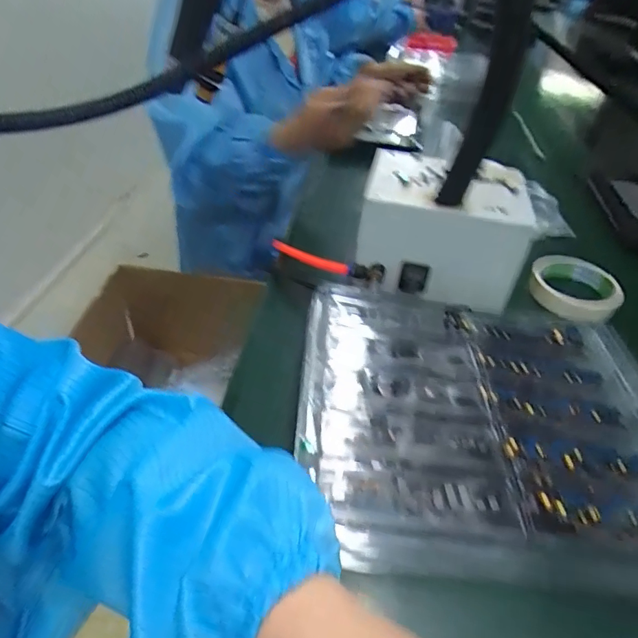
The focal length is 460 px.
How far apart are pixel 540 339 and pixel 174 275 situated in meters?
0.587

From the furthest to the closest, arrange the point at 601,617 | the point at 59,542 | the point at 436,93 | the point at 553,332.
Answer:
the point at 436,93
the point at 553,332
the point at 59,542
the point at 601,617

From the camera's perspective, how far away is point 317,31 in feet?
2.947

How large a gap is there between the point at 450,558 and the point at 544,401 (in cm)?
14.7

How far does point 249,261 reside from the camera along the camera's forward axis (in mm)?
864

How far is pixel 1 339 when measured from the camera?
0.856 ft

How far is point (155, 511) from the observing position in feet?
0.718

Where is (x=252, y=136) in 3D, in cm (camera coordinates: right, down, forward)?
(-9.6, -26.4, 66.6)

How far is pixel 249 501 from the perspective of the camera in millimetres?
213

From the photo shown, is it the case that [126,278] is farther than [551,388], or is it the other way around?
[126,278]

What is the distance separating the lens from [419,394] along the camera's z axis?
34.5 centimetres

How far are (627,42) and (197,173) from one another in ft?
6.520

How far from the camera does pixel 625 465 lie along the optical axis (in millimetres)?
320

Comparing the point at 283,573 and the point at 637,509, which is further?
the point at 637,509

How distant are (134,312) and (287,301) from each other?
0.953ft

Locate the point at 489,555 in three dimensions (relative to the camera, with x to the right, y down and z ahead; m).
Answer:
(0.100, 0.140, 0.272)

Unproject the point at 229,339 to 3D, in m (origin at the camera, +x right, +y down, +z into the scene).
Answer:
(-0.151, 0.035, 0.775)

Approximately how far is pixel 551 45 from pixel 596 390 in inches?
80.30

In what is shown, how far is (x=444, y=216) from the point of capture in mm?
432

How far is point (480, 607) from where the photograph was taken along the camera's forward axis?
27.9cm

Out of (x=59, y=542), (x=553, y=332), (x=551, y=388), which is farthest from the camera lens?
(x=553, y=332)

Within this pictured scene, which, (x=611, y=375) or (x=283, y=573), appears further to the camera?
(x=611, y=375)

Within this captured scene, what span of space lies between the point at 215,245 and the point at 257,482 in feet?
2.330
